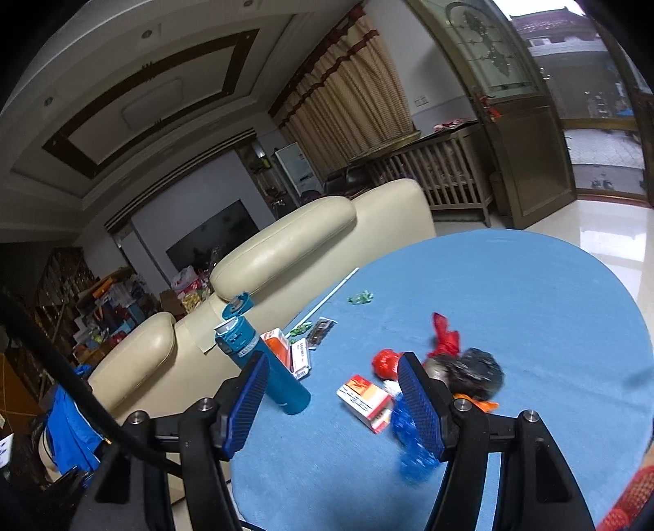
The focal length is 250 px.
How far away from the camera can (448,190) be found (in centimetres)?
194.2

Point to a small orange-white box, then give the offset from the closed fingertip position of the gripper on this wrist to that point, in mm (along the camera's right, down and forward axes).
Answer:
(364, 398), offset (48, 120, 203)

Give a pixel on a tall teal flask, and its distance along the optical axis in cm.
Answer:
(285,388), 40.7 cm

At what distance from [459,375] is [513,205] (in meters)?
1.824

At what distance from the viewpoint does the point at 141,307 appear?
2.478 meters

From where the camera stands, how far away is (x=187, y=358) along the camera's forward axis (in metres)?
0.653

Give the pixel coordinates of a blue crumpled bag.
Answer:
(411, 449)

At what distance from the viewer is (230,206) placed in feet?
12.472

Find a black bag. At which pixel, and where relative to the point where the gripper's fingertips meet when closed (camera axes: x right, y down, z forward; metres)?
(476, 372), offset (0.168, 0.060, 0.114)

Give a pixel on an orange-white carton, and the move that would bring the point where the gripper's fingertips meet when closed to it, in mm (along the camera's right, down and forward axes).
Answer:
[286,351], offset (-101, 111, 438)

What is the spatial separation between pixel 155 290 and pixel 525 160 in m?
4.754

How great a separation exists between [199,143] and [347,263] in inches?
164.50

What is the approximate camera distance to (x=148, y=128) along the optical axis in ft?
7.449

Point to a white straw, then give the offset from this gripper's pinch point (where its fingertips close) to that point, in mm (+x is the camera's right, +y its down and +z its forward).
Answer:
(328,296), offset (-6, -12, 629)

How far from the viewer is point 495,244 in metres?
0.542

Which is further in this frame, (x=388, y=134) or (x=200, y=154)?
(x=200, y=154)

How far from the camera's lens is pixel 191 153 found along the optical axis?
3.345 meters

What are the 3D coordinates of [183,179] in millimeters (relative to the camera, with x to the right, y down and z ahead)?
(-2413, -1806, 3375)

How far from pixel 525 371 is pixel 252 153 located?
4.700m

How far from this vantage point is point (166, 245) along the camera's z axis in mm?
3374

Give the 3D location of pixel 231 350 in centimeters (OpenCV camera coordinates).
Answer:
(-14.6, 9.2, 34.7)

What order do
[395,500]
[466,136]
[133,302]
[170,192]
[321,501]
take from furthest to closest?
[170,192] > [133,302] > [466,136] > [321,501] > [395,500]

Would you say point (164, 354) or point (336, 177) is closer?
point (164, 354)
